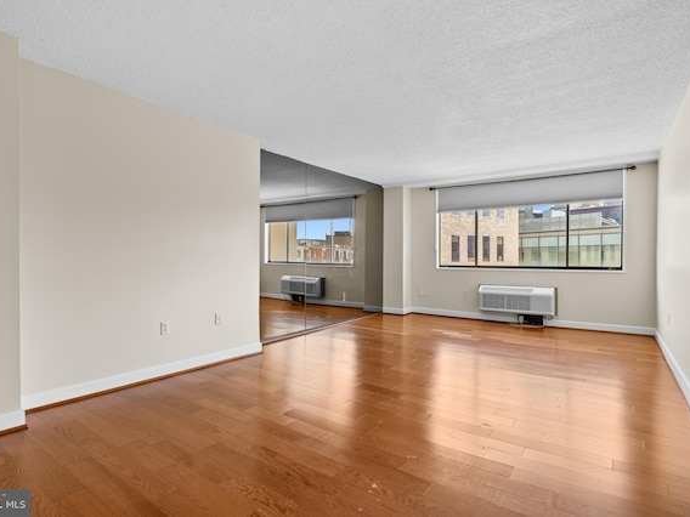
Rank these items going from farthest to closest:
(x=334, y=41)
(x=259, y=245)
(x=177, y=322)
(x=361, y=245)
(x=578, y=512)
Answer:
(x=361, y=245), (x=259, y=245), (x=177, y=322), (x=334, y=41), (x=578, y=512)

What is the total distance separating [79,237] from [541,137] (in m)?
4.69

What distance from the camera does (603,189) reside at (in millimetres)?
5697

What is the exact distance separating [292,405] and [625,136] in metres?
4.56

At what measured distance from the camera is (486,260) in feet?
22.5

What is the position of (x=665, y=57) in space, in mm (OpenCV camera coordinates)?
(2156, -1356, 2673)

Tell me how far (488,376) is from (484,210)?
151 inches

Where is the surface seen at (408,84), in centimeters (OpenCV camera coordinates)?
(50, -136, 305)

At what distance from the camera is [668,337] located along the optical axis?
4.17 m

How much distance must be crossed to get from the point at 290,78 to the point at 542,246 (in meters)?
5.03

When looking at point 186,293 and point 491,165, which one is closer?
point 186,293

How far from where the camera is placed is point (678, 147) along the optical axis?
12.1ft

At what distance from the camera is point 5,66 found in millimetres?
2394

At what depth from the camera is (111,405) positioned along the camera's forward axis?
282cm

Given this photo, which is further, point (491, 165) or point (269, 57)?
point (491, 165)

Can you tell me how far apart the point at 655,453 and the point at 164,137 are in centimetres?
427

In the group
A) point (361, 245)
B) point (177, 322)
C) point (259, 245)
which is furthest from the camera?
point (361, 245)

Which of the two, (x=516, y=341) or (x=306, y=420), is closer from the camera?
(x=306, y=420)

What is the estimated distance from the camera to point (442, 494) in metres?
1.83

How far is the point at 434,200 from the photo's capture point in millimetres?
7206

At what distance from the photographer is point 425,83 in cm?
303

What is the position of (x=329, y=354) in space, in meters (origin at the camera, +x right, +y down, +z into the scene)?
(-0.18, 1.09, 4.37)

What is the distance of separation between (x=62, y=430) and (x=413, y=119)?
378 centimetres
